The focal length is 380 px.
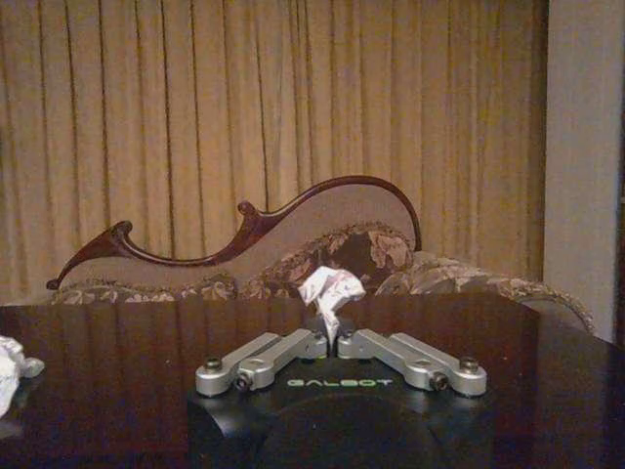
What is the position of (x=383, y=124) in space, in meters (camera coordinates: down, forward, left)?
(-0.680, 2.299, -0.453)

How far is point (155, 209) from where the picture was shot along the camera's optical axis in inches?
88.60

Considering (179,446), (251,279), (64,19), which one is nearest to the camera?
(179,446)

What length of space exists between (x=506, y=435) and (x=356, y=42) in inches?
93.99

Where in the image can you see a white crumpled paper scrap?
[330,289]

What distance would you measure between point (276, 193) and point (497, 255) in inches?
56.46

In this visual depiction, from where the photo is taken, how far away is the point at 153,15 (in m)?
2.159

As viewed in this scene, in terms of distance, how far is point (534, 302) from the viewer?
3.055 ft

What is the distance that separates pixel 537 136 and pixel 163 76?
7.471 feet

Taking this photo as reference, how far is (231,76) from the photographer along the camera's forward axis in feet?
7.228

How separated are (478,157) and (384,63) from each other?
2.659ft

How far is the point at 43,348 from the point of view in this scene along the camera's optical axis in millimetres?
402

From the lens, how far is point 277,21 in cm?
220.6

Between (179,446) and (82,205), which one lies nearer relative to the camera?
(179,446)

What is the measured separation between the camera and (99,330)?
45.3cm

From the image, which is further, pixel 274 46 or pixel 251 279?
pixel 274 46

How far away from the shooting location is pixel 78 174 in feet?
7.242

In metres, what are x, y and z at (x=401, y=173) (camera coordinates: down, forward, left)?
(-0.389, 2.326, -0.571)
